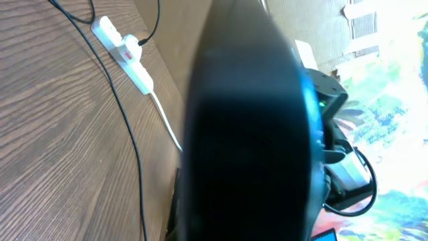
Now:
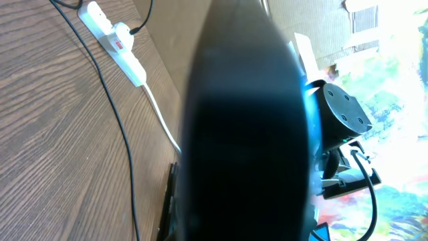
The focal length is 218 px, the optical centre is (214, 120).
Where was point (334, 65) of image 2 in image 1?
[335, 70]
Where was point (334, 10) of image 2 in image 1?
[333, 17]
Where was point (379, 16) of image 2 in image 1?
[378, 22]
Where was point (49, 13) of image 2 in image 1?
[66, 29]
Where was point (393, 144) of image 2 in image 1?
[398, 147]
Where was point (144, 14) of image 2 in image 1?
[151, 26]
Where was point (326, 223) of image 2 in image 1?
[333, 229]
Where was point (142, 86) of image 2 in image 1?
[149, 94]
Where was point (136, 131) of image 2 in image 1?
[144, 136]
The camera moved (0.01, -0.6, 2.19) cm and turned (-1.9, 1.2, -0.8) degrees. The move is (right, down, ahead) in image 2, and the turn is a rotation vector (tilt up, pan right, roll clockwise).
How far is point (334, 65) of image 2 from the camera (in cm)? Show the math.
In image 1: (335, 70)
Lens distortion: small
Corrected for the turn = (335, 70) rotated by (1.9, -1.2, 0.8) degrees = (331, 65)
Disparity in x = 331 − 334 = -3 px, too small to triangulate
Depth ≈ 92.4 cm
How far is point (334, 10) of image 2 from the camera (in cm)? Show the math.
In image 1: (333, 17)
Lens distortion: small
Corrected for the turn = (333, 17) rotated by (1.9, -1.2, 0.8) degrees = (330, 11)
Disparity in x = 330 − 334 = -4 px, too small to triangulate
Depth ≈ 81.2 cm
